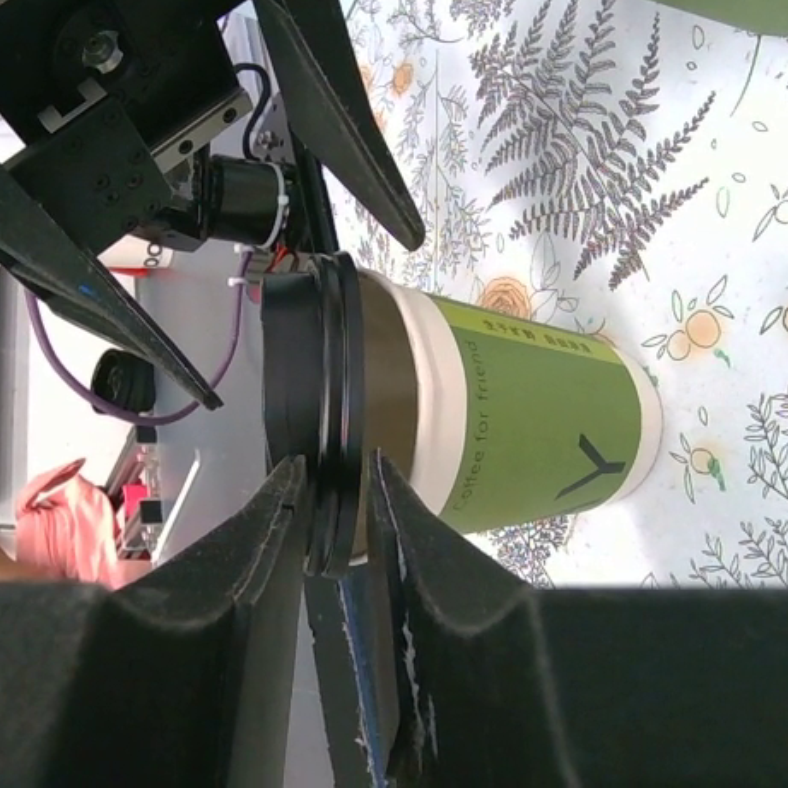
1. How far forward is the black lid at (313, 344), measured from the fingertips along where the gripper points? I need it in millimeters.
29
